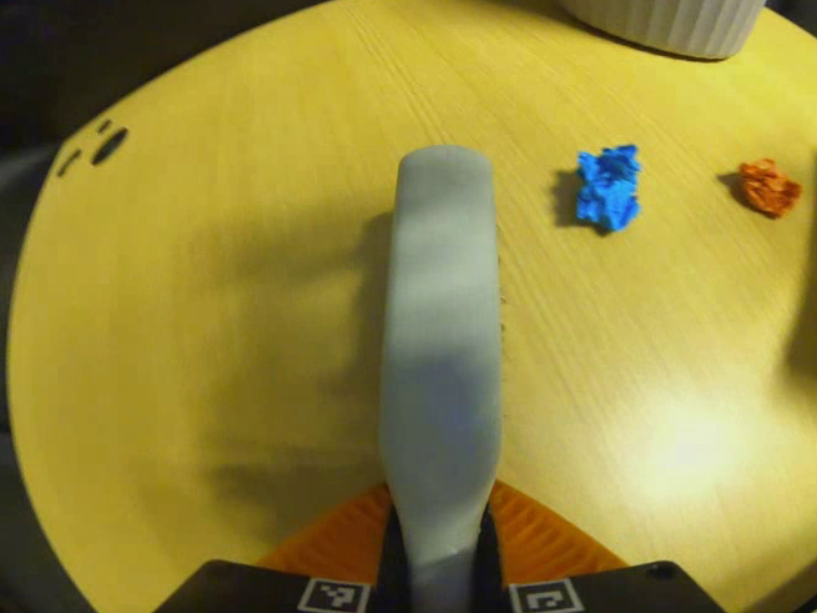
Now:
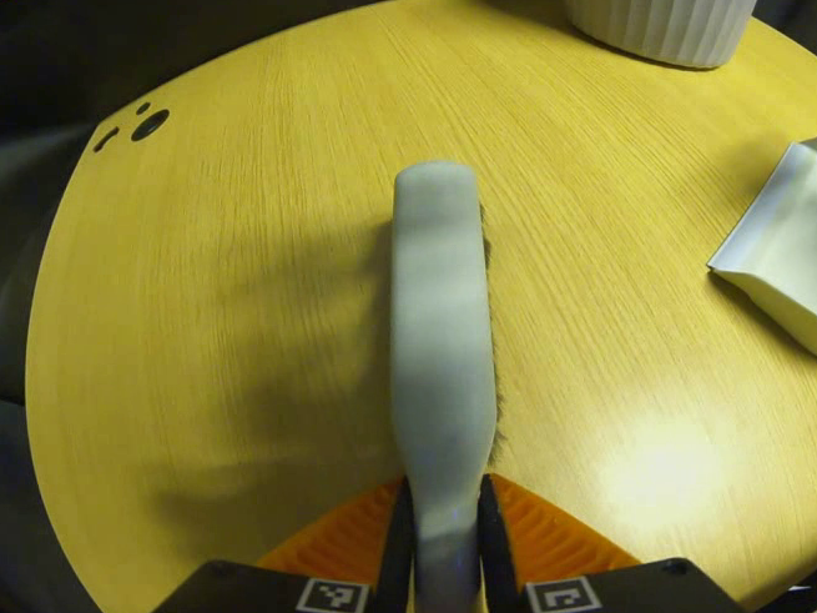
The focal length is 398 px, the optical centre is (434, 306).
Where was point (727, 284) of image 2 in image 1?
moved
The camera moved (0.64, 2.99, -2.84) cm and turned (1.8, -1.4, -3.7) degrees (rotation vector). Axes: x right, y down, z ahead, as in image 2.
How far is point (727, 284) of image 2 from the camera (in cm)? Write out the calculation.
Same point in image 1: it moved, so can't triangulate
Depth ≈ 17.4 cm
